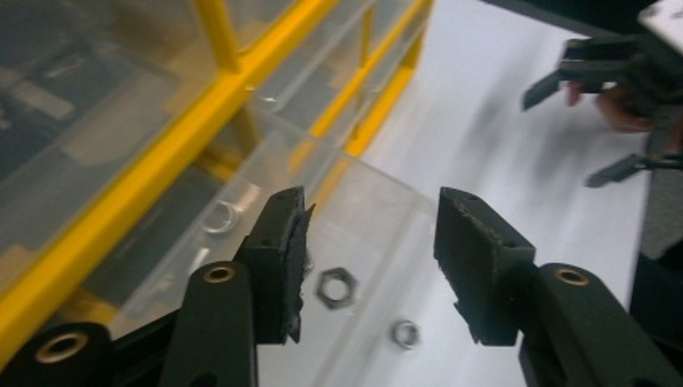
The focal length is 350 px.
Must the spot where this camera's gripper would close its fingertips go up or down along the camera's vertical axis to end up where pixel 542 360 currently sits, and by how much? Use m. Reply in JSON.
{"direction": "down", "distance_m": 0.025}

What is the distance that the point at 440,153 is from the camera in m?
0.384

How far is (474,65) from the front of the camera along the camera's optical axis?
0.445 meters

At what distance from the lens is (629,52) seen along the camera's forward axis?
0.295 meters

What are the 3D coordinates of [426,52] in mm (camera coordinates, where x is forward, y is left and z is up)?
(454, -112, 183)

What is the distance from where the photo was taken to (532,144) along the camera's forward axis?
39.3cm

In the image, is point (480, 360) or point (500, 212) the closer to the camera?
point (480, 360)

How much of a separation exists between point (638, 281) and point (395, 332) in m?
0.339

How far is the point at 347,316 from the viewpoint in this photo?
11.91 inches

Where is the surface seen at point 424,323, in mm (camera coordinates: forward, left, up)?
(302, -73, -113)

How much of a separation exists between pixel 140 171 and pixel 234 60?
0.178 feet

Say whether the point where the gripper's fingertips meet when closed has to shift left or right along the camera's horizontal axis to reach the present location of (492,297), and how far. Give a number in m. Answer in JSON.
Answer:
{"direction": "right", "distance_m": 0.022}

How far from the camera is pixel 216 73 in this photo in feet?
0.447

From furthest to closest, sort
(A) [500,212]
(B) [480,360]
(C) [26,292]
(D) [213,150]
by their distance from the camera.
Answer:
(A) [500,212] → (B) [480,360] → (D) [213,150] → (C) [26,292]

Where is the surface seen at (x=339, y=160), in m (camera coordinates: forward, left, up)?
(0.150, 0.000, 0.014)

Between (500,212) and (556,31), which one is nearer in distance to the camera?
(500,212)

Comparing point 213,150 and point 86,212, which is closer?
point 86,212

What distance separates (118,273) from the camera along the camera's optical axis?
21.2cm

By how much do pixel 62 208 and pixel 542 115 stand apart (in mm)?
457

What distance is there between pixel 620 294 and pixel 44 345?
1.348ft

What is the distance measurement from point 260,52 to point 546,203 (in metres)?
0.333

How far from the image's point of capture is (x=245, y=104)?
0.151 meters

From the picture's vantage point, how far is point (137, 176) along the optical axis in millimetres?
122

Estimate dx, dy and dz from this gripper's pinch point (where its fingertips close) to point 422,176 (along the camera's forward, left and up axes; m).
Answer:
(0.257, -0.077, 0.024)

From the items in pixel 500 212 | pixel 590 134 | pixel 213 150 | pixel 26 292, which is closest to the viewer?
pixel 26 292

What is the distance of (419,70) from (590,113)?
0.210 m

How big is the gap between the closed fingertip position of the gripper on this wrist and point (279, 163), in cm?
6.2
